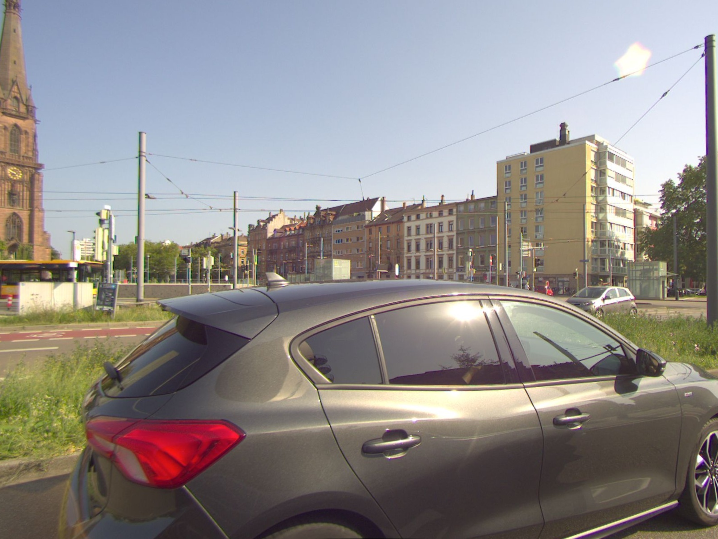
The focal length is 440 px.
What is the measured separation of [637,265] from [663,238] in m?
18.8

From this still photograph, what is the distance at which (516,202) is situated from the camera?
75082mm

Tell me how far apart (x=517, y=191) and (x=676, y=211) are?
972 inches

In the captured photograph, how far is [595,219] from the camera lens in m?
69.3

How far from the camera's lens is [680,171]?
214 feet

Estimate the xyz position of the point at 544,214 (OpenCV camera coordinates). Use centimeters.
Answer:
(3027, -860, 7112)

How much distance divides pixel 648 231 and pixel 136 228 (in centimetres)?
6921

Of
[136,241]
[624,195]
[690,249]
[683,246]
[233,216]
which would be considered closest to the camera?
[136,241]

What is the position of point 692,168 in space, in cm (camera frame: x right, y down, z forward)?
(4682, -1359, 6033)

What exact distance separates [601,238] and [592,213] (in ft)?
15.7

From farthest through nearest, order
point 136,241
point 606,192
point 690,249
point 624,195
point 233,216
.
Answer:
point 624,195, point 606,192, point 690,249, point 233,216, point 136,241

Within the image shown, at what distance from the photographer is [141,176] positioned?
1821cm

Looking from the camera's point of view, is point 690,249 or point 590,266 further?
point 590,266

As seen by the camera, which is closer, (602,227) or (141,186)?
(141,186)

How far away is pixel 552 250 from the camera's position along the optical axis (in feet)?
230

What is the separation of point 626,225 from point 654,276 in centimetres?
2946

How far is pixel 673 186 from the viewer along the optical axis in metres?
66.7

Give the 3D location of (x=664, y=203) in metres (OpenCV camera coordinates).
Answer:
(46.40, -9.63, 65.45)

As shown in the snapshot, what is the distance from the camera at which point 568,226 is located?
6801 centimetres

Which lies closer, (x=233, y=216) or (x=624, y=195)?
(x=233, y=216)

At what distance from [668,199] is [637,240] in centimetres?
742

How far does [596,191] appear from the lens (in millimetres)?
69417

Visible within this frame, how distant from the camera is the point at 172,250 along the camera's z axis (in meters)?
27.8
